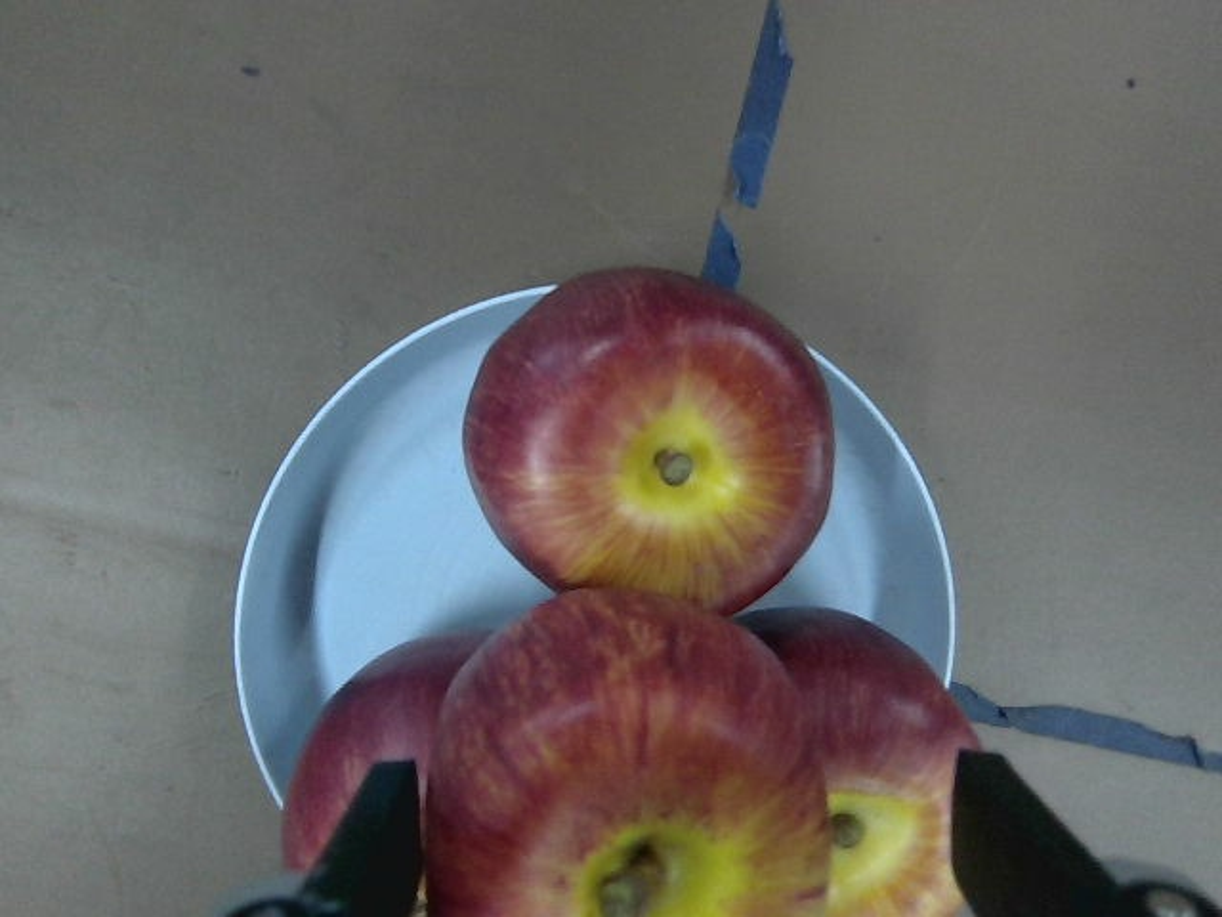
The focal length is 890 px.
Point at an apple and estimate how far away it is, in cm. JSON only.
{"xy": [646, 425], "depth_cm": 16.5}
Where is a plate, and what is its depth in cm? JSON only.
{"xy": [375, 553], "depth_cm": 23.2}
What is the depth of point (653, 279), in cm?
17.5
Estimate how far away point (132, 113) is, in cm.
21.9
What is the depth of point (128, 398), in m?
0.229
